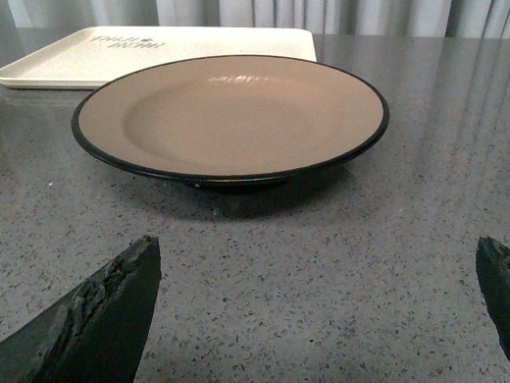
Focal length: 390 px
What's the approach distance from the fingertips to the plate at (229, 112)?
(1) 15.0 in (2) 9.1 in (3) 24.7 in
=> 2
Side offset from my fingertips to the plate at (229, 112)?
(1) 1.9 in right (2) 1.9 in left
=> 2
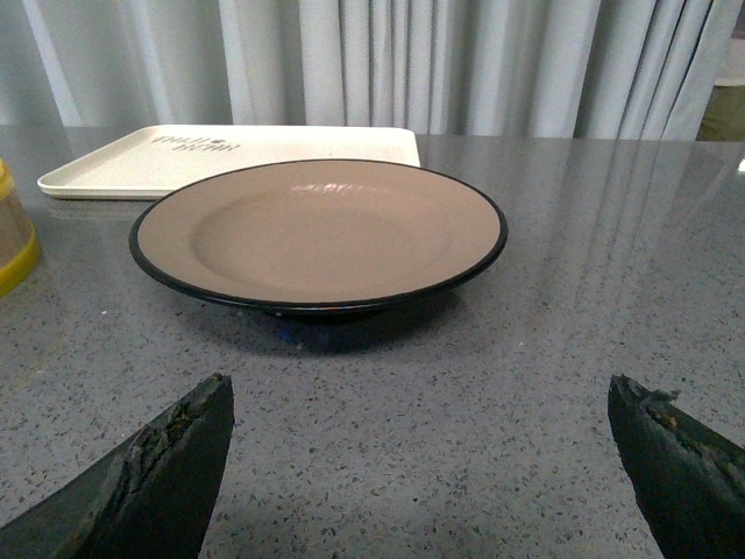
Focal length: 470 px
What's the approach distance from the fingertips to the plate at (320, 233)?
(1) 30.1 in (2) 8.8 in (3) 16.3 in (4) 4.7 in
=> 2
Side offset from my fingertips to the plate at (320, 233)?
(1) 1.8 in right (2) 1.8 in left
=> 2
